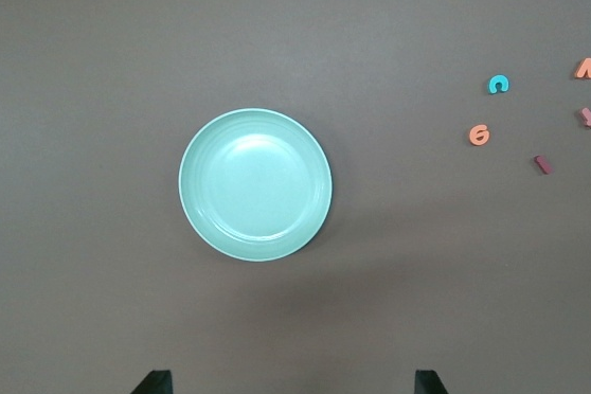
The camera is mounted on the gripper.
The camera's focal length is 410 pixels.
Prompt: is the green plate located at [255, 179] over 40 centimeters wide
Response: Nope

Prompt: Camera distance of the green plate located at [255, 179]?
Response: Around 54.4 centimeters.

